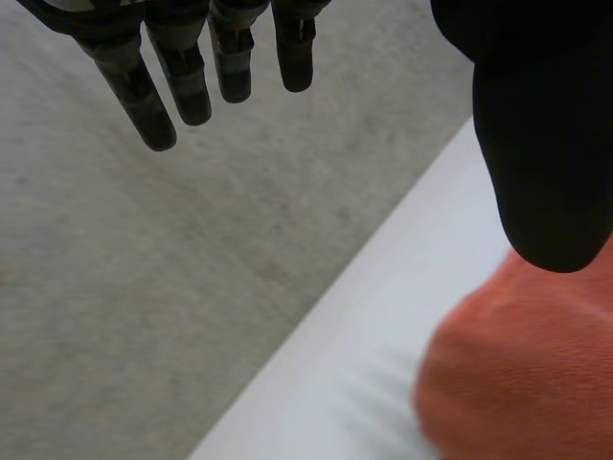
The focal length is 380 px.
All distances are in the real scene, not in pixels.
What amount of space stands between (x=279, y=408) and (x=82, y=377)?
32.0 cm

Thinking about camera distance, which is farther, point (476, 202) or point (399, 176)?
point (399, 176)

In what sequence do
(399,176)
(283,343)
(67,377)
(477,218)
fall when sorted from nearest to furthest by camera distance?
1. (477,218)
2. (67,377)
3. (283,343)
4. (399,176)

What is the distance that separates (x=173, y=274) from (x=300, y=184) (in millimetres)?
282

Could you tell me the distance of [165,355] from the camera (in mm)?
613

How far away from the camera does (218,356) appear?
64.0 centimetres

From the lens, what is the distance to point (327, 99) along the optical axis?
763 mm

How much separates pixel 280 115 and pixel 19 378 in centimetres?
60.1

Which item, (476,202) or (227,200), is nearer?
(476,202)

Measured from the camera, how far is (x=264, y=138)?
0.710m

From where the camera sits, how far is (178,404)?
2.006 ft

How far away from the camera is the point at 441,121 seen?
2.799 ft

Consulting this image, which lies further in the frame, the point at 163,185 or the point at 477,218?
the point at 163,185

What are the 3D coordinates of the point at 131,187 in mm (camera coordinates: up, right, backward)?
(77, -293, -624)

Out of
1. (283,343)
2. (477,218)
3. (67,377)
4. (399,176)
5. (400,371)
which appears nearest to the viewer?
(400,371)

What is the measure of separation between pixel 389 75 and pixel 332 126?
0.193 m

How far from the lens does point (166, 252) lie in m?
0.631

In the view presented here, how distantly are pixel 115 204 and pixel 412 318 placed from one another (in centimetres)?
49.5

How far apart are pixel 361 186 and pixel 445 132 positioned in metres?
0.260

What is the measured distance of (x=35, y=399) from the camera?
550 mm

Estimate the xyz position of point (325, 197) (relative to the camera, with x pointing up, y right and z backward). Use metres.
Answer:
(0.069, 0.035, -0.737)

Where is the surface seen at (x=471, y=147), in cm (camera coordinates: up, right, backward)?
(16.1, 30.6, -69.8)

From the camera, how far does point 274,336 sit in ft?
2.216
